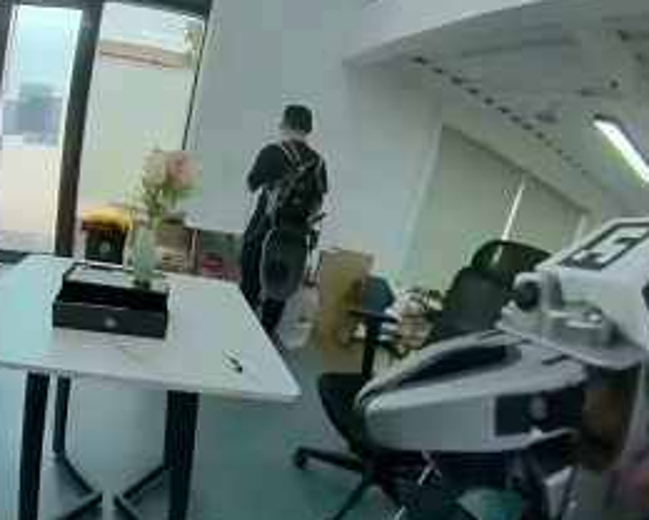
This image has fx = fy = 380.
Is the surface at x=213, y=108 farther from the camera than the surface at x=535, y=403, or is it the other way around? Answer: surface at x=213, y=108
Looking at this photo, is the surface at x=225, y=18 farther from the camera than the surface at x=235, y=438? Return a boolean. Answer: true
which one closer to camera, the surface at x=16, y=66 or the surface at x=156, y=481? Answer: surface at x=156, y=481
If I'm looking through this camera, how far away is the surface at x=298, y=296? I need it in feet. Roughly is fine. Number only. Answer: 9
If I drew a straight line from the surface at x=298, y=296 to the surface at x=535, y=403, how long would it be? I need it in feet. Roughly is fine. Number only. Answer: 9
